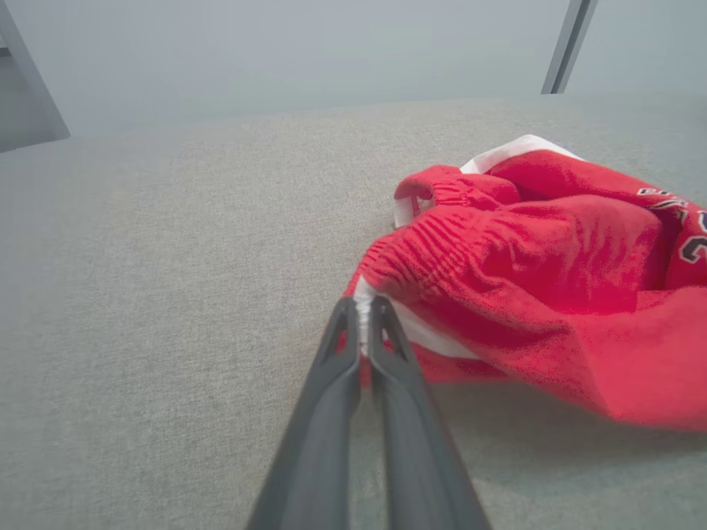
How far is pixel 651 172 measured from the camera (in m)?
0.304

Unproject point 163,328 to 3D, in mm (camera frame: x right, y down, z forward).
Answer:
(-101, 34, 194)

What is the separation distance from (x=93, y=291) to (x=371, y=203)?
0.597 ft

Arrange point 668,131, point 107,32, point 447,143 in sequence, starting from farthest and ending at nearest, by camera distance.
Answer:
point 107,32
point 668,131
point 447,143

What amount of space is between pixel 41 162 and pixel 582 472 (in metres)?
0.465

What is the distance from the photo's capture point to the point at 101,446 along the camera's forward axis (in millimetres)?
157

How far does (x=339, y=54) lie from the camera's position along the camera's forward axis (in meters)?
0.652

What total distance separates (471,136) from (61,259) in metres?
0.339

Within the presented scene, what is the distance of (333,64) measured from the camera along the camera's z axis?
0.660 meters

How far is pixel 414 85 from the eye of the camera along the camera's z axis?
0.709m

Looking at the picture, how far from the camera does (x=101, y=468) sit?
0.496 feet

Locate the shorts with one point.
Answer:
(599,294)

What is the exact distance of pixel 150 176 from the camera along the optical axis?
0.986 ft

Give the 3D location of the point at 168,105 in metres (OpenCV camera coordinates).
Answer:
(-0.325, -0.280, 0.656)

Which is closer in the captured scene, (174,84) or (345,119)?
(345,119)

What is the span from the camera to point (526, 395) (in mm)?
174

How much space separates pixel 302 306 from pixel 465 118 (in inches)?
11.42

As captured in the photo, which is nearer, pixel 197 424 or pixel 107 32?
pixel 197 424
